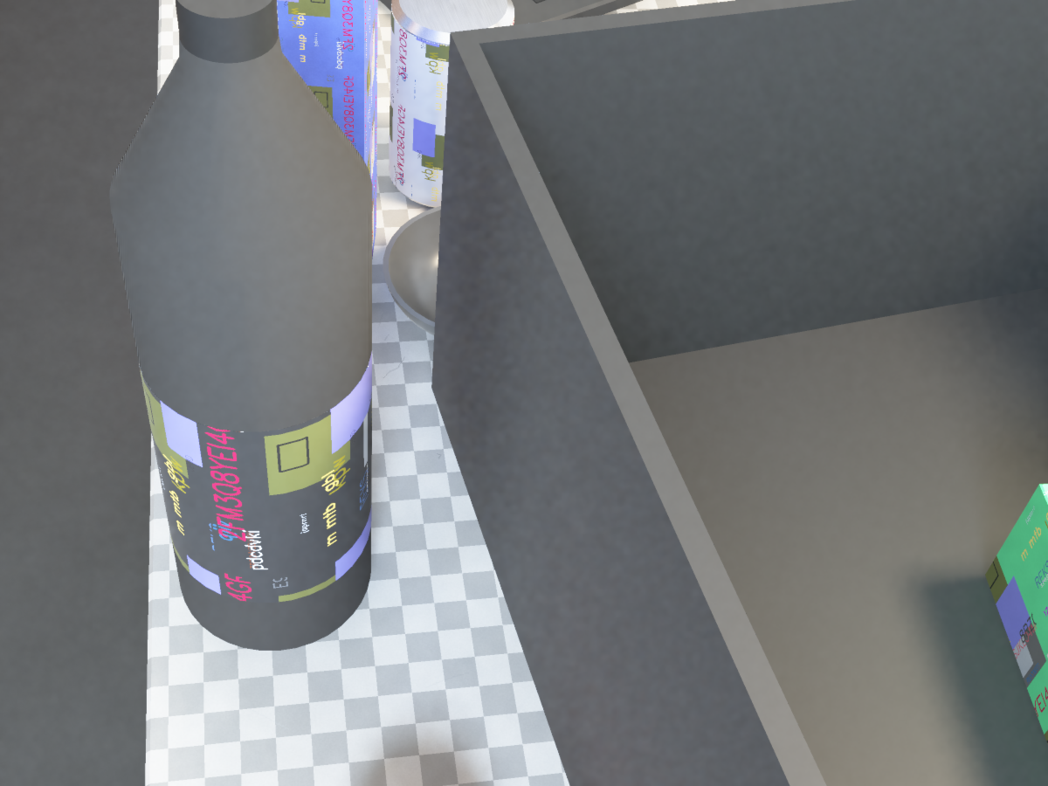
Query: Please report the distance between the lens and the bottle at pixel (252,330). Reply in plain English.
Result: Approximately 471 mm.
Query: If you measured straight from the surface at (640,257) to the bottle at pixel (252,330) with a ruler, what would you get? Reply in plain English.
Result: 271 mm or so.
Query: From the camera, how far is the surface at (535,571)? Reply in plain English.
Result: 589 mm, roughly.
Query: In this image, which is closer: the surface at (187,217) or the surface at (640,257)? Reply in plain English.
Result: The surface at (187,217) is closer.
Query: Estimate the camera's range to the surface at (940,173). Reply in plain English.
Result: It's about 714 mm away.
